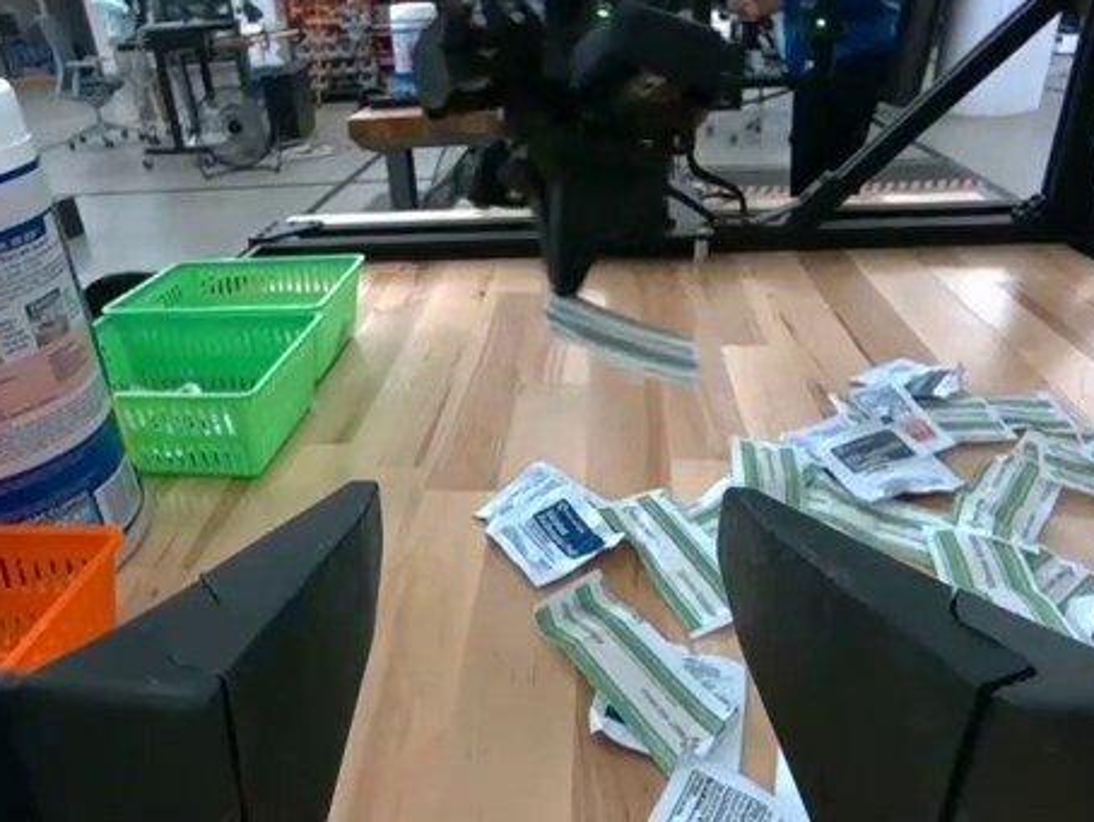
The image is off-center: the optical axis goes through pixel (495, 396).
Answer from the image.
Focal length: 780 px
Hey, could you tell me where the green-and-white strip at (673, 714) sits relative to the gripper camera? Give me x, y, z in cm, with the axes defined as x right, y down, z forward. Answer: (6.3, 11.2, 27.4)
